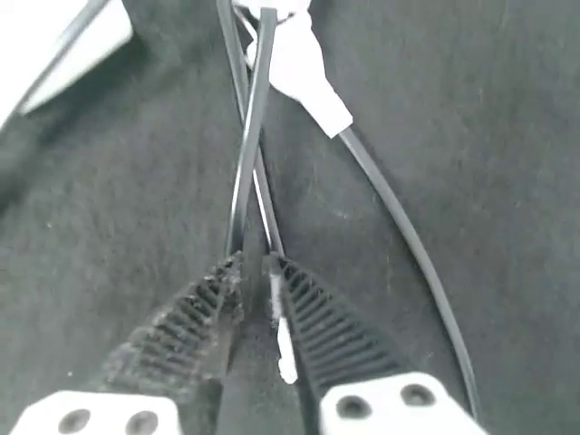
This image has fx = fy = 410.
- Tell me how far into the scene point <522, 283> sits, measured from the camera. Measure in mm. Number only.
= 163
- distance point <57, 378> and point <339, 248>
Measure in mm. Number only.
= 107
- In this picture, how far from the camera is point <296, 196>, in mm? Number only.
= 147
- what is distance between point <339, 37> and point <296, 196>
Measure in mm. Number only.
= 58
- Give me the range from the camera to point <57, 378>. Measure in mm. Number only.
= 140
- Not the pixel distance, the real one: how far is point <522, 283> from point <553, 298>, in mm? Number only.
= 16
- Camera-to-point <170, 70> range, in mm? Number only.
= 138
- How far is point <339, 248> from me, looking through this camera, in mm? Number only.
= 151
